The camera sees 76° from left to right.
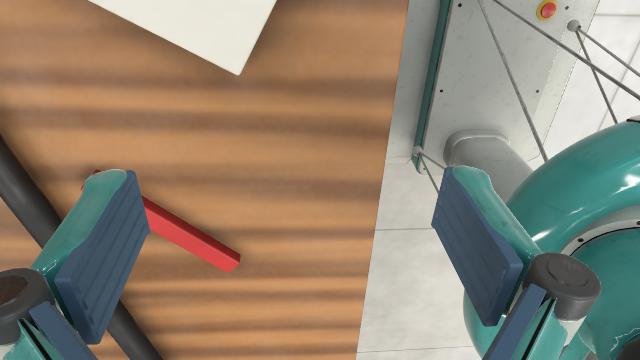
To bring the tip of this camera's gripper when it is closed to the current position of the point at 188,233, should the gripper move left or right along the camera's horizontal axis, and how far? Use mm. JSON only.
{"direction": "left", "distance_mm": 101}

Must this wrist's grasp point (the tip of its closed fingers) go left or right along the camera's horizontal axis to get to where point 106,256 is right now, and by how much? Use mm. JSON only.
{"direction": "left", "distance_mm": 46}

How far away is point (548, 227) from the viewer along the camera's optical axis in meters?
0.460

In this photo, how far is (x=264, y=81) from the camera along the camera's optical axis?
28.5 cm

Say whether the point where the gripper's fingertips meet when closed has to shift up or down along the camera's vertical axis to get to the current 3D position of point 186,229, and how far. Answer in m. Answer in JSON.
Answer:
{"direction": "down", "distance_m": 0.035}

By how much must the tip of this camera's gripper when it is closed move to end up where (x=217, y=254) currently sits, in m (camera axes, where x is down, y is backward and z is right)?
(0.059, -0.221, -0.081)

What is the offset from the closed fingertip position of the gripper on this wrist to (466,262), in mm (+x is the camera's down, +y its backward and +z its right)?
(18, 18, 51)

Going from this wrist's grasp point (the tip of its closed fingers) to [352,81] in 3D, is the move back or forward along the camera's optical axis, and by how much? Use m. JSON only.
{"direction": "forward", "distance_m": 0.155}

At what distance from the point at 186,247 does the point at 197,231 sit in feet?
0.054

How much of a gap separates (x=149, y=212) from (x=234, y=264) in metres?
0.087

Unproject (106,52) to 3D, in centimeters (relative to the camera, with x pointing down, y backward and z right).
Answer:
(-8.3, -26.6, -13.8)

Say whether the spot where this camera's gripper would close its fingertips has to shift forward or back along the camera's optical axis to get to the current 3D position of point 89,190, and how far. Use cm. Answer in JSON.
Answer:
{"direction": "back", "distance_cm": 2.1}

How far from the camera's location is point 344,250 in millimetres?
383

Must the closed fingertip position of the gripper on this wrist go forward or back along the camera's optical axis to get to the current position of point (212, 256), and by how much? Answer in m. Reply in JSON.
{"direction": "forward", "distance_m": 0.221}

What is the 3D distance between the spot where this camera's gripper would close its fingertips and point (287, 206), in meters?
0.214

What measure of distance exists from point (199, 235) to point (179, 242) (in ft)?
0.056

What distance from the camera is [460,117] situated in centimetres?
108.9

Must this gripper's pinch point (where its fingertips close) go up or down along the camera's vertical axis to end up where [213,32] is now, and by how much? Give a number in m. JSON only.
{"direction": "up", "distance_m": 0.092}

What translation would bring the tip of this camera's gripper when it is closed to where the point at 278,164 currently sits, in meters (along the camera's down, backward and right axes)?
(-0.018, -0.188, -0.024)

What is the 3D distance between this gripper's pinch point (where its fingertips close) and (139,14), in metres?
0.167
